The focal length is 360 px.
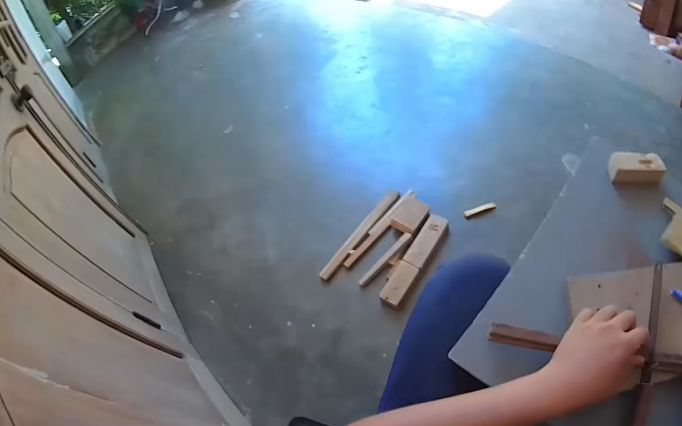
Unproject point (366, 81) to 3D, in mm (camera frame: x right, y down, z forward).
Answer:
(100, -587, 1522)

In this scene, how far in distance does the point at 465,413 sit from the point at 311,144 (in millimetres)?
1196

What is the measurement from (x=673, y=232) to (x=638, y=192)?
9.8 cm

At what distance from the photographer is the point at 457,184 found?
1.100 metres

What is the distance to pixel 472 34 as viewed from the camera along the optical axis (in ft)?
5.477

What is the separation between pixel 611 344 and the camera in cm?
25.2

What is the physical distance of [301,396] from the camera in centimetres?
86.1

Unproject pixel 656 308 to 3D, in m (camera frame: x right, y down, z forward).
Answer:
(0.375, 0.120, 0.293)

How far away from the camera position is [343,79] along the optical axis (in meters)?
1.580

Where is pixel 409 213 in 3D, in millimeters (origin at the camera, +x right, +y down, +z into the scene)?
(202, 1, 1040)

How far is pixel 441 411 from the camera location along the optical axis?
0.960 feet

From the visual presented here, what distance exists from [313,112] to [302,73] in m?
0.355

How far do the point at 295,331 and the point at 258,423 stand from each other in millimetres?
287

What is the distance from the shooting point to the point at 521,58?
1.463m

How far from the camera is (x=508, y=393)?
27.8 centimetres

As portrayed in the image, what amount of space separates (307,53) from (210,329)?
4.809 ft

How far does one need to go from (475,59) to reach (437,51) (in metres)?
0.198

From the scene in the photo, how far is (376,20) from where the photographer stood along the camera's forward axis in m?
1.964
